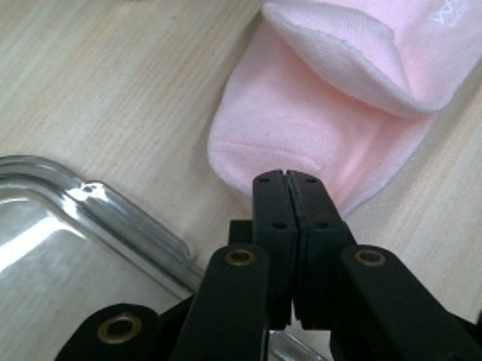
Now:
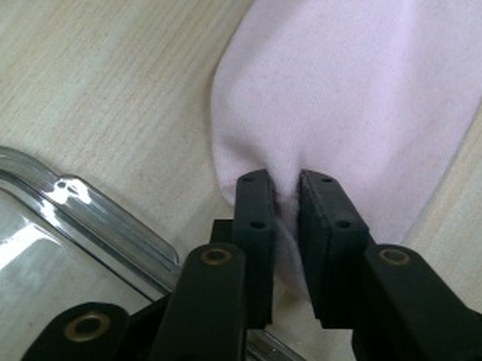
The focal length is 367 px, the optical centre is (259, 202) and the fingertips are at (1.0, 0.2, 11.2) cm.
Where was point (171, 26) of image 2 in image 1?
[182, 54]
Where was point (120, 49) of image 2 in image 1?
[138, 74]
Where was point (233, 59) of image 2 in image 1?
[237, 82]
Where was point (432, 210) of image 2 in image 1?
[410, 210]
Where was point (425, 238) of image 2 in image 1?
[405, 235]
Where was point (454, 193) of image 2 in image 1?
[429, 195]
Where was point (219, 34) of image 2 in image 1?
[223, 61]
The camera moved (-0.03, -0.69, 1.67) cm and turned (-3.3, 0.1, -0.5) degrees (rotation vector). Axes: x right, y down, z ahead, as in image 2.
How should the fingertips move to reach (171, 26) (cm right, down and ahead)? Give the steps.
Same point in image 1: (182, 54)
Lens distortion: small
Corrected for the turn = (182, 54) rotated by (3.3, -0.1, 0.5) degrees = (181, 28)
Parallax in x = 181 - 171 = 10 px
Pixels from centre = 181 - 259 = -78 px
Depth = (focal length * move right - pixels from centre * move ahead) / parallax = (367 * (-0.03) - (-78) * 1.67) / 10 = (-11.01 - (-130.26)) / 10 = 119.25 / 10 = 11.9 cm
Right of the camera = (x - centre x) * depth / focal length = (171 - 259) * 11.9 / 367 = -2.9 cm
Down from the camera = (y - centre y) * depth / focal length = (26 - 202) * 11.9 / 367 = -5.7 cm
From the fingertips = (right, down, depth) - fingertips = (-2.9, -5.7, 11.9) - (1.0, 0.2, 11.2) = (-3.9, -5.9, 0.7) cm
If I closed now, would that point be between the fingertips? no
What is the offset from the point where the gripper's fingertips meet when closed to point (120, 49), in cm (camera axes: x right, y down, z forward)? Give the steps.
Same point in image 1: (138, 74)
Lens distortion: small
Corrected for the turn = (138, 74) rotated by (3.3, -0.1, 0.5) degrees = (136, 49)
Parallax in x = 136 - 120 = 16 px
Pixels from centre = 136 - 259 = -123 px
Depth = (focal length * move right - pixels from centre * move ahead) / parallax = (367 * (-0.03) - (-123) * 1.67) / 16 = (-11.01 - (-205.41)) / 16 = 194.4 / 16 = 12.2 cm
Right of the camera = (x - centre x) * depth / focal length = (120 - 259) * 12.2 / 367 = -4.6 cm
Down from the camera = (y - centre y) * depth / focal length = (49 - 202) * 12.2 / 367 = -5.1 cm
From the fingertips = (right, down, depth) - fingertips = (-4.6, -5.1, 12.2) - (1.0, 0.2, 11.2) = (-5.6, -5.3, 1.0) cm
If I closed now, would that point be between the fingertips? no
